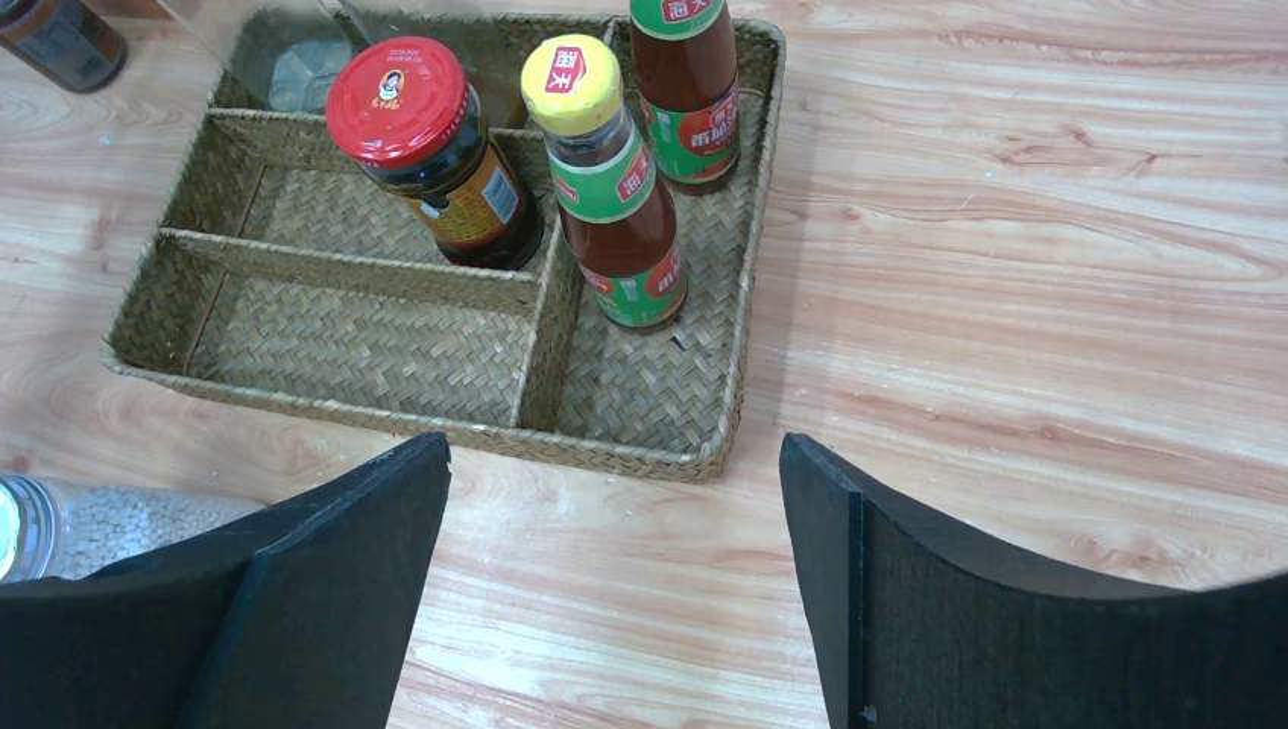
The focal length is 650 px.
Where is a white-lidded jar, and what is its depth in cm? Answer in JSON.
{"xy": [73, 527], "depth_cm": 26.1}
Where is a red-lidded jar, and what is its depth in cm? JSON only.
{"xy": [404, 113], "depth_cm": 28.3}
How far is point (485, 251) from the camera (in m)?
0.371
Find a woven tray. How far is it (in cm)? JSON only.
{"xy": [301, 312], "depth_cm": 42.2}
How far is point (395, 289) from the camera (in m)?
0.399
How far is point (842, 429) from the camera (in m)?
0.352
